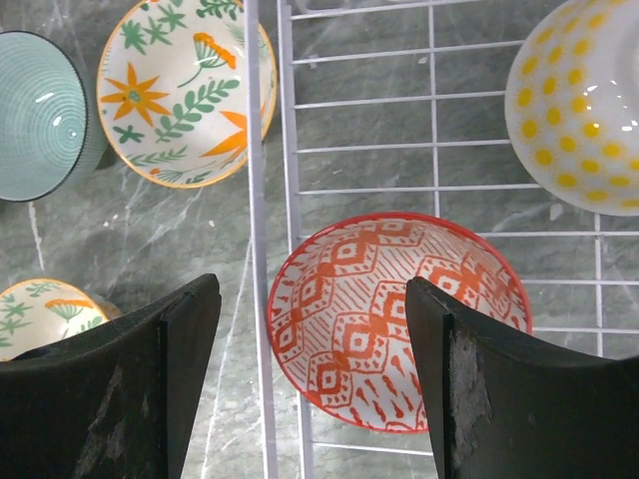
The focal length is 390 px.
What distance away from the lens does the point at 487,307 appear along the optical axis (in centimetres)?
18.2

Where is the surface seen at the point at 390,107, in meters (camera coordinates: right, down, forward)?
(0.044, -0.090, 0.271)

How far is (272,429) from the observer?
7.44 inches

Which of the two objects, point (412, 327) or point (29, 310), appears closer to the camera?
point (412, 327)

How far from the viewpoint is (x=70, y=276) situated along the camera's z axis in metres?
0.33

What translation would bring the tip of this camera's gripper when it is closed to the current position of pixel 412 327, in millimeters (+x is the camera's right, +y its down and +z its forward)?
(33, 15, -11)

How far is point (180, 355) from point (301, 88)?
0.22 meters

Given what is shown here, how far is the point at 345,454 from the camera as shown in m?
0.29

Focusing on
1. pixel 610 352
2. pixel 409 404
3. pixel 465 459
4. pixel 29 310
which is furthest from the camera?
pixel 29 310

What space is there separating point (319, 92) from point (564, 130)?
0.16m

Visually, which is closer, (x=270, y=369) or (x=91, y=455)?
(x=91, y=455)

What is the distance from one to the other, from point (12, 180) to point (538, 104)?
0.34m

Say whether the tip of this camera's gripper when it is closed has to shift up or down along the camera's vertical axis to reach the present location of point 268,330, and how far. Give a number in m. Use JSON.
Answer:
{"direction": "down", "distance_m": 0.028}

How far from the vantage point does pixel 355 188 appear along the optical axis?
0.28 m

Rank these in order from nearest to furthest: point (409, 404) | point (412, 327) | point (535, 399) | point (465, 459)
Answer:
point (535, 399) → point (465, 459) → point (412, 327) → point (409, 404)

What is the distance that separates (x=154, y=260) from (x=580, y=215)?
0.31 metres

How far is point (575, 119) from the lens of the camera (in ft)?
0.58

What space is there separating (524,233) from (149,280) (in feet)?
0.91

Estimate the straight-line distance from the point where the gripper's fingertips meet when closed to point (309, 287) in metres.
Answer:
0.06

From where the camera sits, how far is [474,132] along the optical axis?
26.2cm

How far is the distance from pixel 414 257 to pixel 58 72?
10.64 inches

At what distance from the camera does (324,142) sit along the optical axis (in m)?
0.28

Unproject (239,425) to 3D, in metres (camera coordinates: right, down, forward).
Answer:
(-0.069, 0.147, 0.304)

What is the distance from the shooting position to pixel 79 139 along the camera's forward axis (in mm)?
299

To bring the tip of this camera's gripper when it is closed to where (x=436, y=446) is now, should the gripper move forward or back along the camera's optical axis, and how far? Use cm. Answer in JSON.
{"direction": "back", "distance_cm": 3.8}

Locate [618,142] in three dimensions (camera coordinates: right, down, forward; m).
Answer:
(0.127, -0.041, 0.169)

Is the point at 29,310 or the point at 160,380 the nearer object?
the point at 160,380
